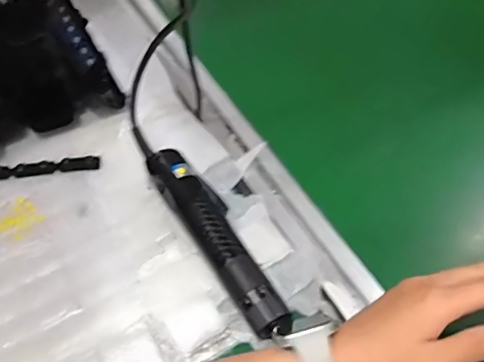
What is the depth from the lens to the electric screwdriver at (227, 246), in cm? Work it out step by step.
Edges: (159, 150), (283, 335)
Actual span parallel to the image plane ≈ 19.1 cm
Apparent span = sqrt((283 - 159)^2 + (335 - 150)^2) = 223 px
Focal length ≈ 510 px
Depth = focal length * actual span / apparent span = 510 * 19.1 / 223 = 43.7 cm
